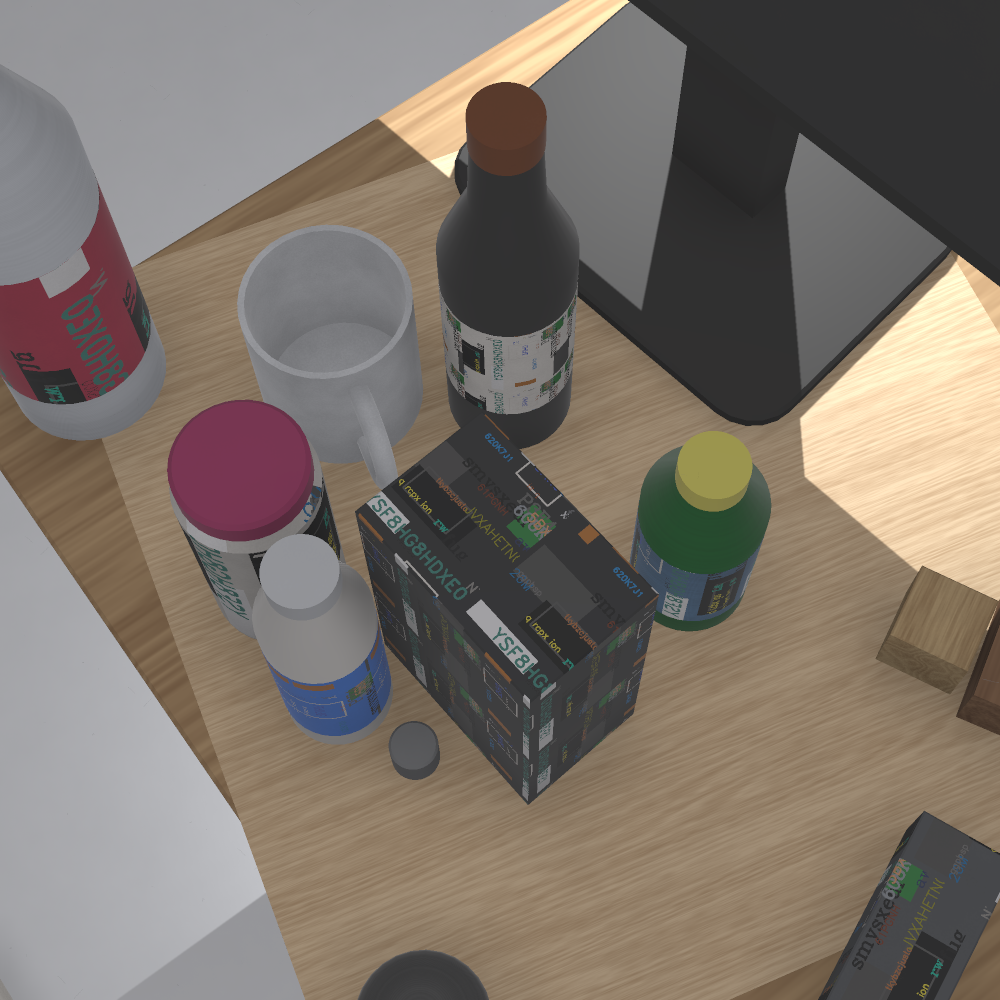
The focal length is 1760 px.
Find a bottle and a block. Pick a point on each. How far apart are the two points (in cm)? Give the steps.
Bottle: at (508, 274), depth ≈ 70.7 cm
Block: at (937, 630), depth ≈ 77.2 cm
Offset in the image plane ≈ 24.0 cm
Depth offset = 77.2 − 70.7 = 6.5 cm
Distance = √(offset in the image plane² + depth offset²) = √(24.0² + 6.5²) = 24.9 cm
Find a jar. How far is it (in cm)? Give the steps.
Position in the image: (245, 496)
Edge pixels: (189, 544), (323, 480)
Span in pixels = √((323 − 189)² + (544 − 480)²) = 148 px
Real span ≈ 6.0 cm
Distance = focal length × real span / span in pixels = 1760 × 6.0 / 148 = 71.4 cm
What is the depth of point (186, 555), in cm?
82.9
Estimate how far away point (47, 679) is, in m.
1.650
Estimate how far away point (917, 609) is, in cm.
77.6
